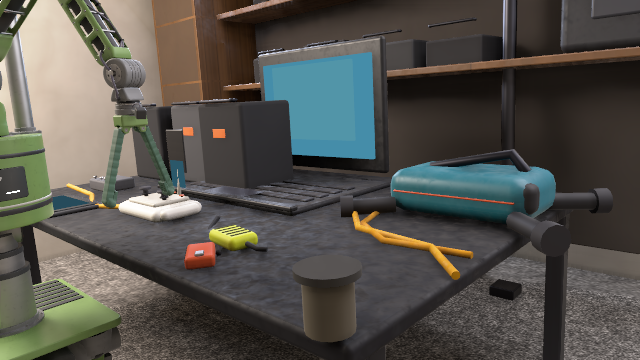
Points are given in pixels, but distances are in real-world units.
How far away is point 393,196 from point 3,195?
1.237 metres

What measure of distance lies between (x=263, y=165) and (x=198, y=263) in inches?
41.79

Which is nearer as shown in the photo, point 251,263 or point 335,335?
point 335,335

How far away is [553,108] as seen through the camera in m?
2.570

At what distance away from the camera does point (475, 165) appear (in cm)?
172.0

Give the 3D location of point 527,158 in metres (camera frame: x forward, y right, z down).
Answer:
(2.708, 1.200, -0.124)

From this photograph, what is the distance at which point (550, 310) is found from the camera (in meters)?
1.959

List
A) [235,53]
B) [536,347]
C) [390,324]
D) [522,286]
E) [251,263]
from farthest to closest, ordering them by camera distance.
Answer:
[235,53], [522,286], [536,347], [251,263], [390,324]

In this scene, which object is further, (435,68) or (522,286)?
(522,286)

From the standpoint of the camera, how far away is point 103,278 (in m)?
3.325

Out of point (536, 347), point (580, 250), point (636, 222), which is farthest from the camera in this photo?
point (580, 250)

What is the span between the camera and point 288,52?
2582mm

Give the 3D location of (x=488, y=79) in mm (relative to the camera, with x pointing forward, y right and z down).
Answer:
(2787, 1004, -599)

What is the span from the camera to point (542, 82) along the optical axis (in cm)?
258.7

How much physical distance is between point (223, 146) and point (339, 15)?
169.4cm

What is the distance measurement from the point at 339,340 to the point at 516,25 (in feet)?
7.136

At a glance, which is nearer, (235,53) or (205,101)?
(205,101)

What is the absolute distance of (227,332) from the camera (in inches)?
96.25

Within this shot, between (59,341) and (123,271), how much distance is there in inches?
86.07

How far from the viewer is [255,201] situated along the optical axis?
1.881 metres

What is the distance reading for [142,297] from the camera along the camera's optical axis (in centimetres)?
295.5

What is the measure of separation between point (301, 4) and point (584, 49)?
1.959 m

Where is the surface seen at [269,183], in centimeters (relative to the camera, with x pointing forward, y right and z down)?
(231.4, -25.0, 1.7)
